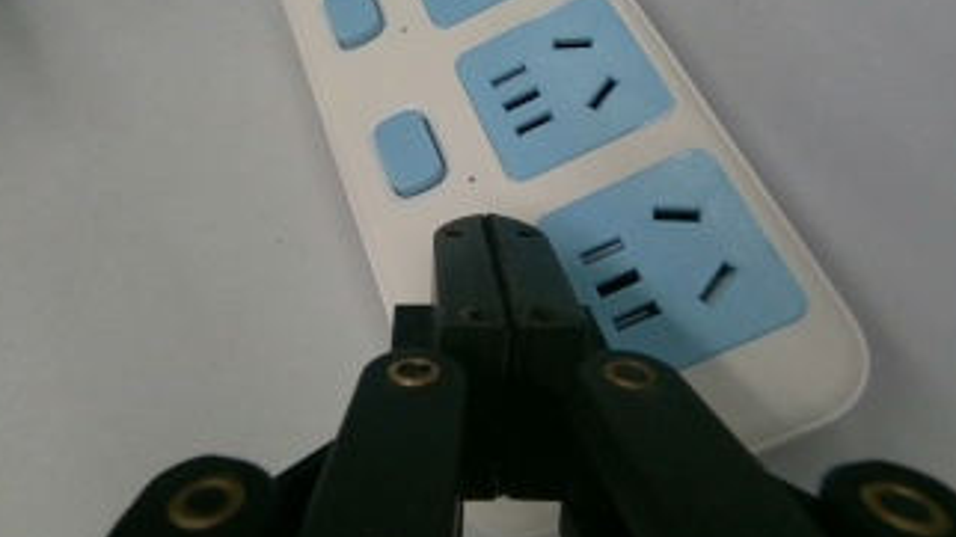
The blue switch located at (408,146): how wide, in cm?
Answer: 1.1 centimeters
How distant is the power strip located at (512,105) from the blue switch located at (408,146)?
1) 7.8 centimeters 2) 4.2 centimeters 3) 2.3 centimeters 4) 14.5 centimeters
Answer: 3)
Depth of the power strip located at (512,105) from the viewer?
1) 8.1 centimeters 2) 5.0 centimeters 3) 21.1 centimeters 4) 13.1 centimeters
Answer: 4)
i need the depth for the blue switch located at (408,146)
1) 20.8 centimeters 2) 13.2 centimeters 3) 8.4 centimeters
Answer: 2)
